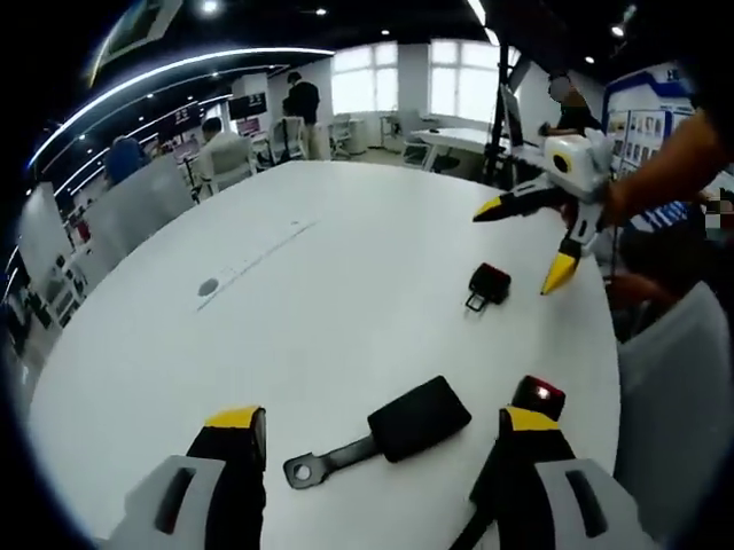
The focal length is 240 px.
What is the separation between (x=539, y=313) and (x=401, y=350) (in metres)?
0.202

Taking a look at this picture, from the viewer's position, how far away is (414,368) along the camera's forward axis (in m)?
0.235

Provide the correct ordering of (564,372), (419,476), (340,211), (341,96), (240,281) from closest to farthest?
(419,476)
(564,372)
(240,281)
(340,211)
(341,96)

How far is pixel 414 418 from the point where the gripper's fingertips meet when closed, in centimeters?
7.6

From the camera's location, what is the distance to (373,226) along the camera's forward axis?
0.447m

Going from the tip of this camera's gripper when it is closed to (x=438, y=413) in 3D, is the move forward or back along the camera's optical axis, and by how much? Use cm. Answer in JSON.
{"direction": "forward", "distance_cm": 6.0}

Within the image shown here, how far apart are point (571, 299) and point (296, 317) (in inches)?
16.14

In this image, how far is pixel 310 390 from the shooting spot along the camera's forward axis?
0.218 metres

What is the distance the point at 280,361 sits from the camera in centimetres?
24.1

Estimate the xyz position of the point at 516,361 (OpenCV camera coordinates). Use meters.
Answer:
(0.154, 0.076, 0.233)

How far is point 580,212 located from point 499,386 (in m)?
0.215

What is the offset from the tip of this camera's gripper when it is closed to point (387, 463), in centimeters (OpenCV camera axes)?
(0.4, 8.3, 5.1)

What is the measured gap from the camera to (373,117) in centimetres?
367.5

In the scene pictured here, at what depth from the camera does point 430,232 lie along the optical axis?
43.0cm

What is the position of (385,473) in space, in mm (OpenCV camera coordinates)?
(6, 148, 160)

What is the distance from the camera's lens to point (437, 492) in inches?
5.71

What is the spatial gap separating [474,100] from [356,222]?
13.569 feet

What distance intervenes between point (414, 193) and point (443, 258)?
0.296 m

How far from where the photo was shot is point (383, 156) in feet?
11.520

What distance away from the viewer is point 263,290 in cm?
32.4

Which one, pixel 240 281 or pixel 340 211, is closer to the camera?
pixel 240 281

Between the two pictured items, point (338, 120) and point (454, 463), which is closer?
point (454, 463)

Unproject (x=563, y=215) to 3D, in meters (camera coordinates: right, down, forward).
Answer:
(0.245, -0.103, 0.241)

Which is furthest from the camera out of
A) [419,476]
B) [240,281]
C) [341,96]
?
[341,96]

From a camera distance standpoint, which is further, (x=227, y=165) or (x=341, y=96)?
(x=341, y=96)

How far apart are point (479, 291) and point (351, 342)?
176 millimetres

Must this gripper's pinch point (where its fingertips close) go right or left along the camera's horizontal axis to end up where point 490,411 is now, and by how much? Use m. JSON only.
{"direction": "right", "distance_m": 0.103}
